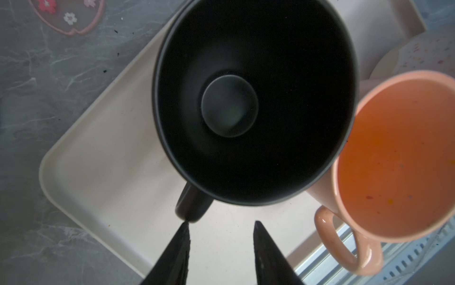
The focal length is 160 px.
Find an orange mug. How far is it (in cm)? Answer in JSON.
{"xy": [394, 160], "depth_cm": 12.6}
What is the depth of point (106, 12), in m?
0.149
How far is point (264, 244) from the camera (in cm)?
7.3
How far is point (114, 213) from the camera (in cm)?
17.4
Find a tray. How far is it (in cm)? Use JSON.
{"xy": [98, 173], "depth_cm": 16.6}
